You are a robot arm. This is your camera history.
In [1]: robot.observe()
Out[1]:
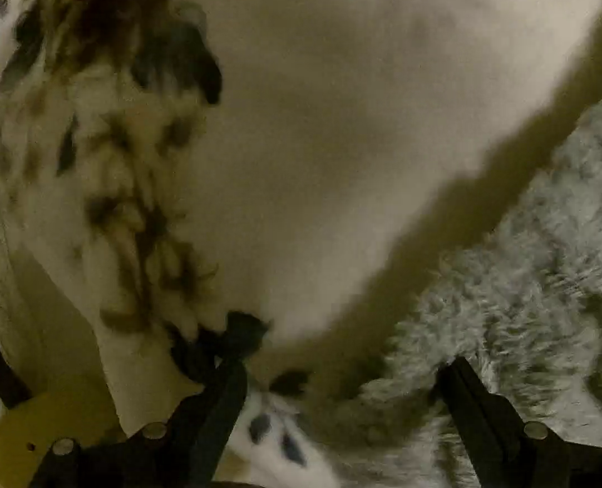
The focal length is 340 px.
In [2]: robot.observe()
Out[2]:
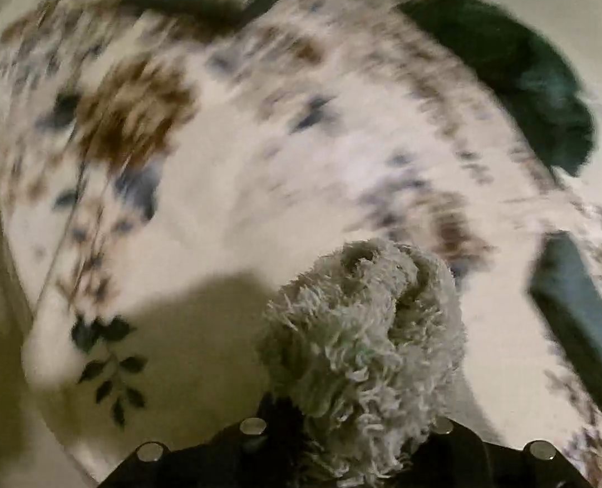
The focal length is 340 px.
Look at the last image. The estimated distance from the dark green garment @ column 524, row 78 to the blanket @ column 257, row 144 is 969mm.
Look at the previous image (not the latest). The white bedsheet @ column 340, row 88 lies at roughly 104mm from the camera.
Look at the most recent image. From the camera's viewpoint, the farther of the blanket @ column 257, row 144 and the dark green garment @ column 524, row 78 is the dark green garment.
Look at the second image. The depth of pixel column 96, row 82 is 322mm.
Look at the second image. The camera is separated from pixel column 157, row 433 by 185mm.
